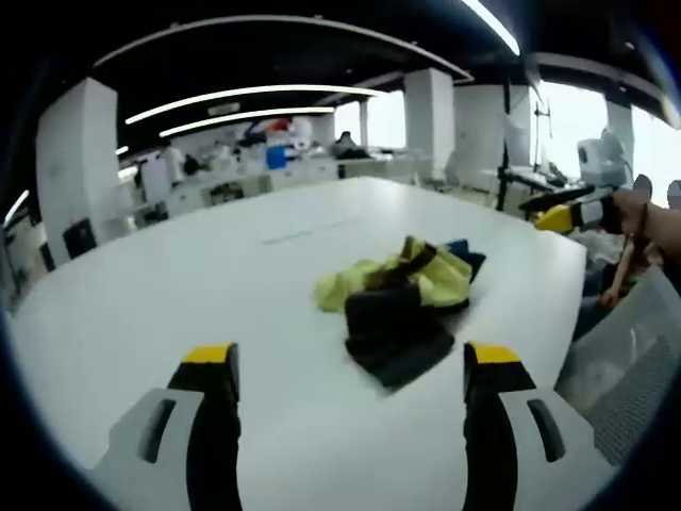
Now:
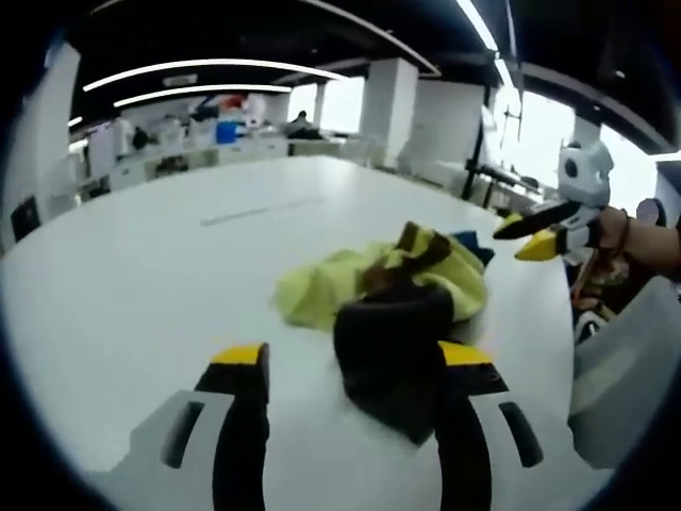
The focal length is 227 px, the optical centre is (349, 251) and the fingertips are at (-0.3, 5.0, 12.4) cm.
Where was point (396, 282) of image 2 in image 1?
[390, 279]
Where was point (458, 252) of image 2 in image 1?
[441, 257]
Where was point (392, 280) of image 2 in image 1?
[387, 278]
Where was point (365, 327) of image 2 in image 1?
[361, 306]
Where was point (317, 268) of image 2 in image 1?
[341, 273]
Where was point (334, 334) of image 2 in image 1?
[346, 315]
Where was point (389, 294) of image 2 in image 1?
[382, 286]
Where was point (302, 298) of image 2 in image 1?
[330, 293]
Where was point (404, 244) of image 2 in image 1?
[405, 253]
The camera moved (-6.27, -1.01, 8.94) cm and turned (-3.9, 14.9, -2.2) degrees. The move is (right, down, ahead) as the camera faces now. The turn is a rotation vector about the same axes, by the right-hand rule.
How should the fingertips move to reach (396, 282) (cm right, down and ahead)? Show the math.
In image 1: (390, 279)
Lens distortion: small
With the camera's turn undone = (390, 279) rotated by (3.9, -14.9, 2.2) degrees = (330, 263)
Shift in x = 330 - 396 = -66 px
Pixels from centre = 330 - 349 = -19 px
Depth = (focal length * move right - pixels from centre * move ahead) / shift = (227 * (-6.27) - (-19) * 8.94) / (-66) = (-1423.29 - (-169.86)) / (-66) = -1253.43 / (-66) = 19.0 cm
Right of the camera = (x - centre x) * depth / focal length = (396 - 349) * 19.0 / 227 = 3.9 cm
Down from the camera = (y - centre y) * depth / focal length = (282 - 251) * 19.0 / 227 = 2.6 cm
From the fingertips = (right, down, depth) - fingertips = (3.9, 2.6, 19.0) - (-0.3, 5.0, 12.4) = (4.2, -2.4, 6.6) cm
Between the fingers? no
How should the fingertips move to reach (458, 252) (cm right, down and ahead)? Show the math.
In image 1: (441, 257)
Lens distortion: small
With the camera's turn undone = (441, 257) rotated by (3.9, -14.9, 2.2) degrees = (378, 244)
Shift in x = 378 - 458 = -80 px
Pixels from centre = 378 - 349 = 29 px
Depth = (focal length * move right - pixels from centre * move ahead) / shift = (227 * (-6.27) - 29 * 8.94) / (-80) = (-1423.29 - 259.26) / (-80) = -1682.55 / (-80) = 21.0 cm
Right of the camera: about 11.0 cm
Down from the camera: about 0.2 cm
From the fingertips = (right, down, depth) - fingertips = (11.0, 0.2, 21.0) - (-0.3, 5.0, 12.4) = (11.3, -4.8, 8.6) cm
Between the fingers? no
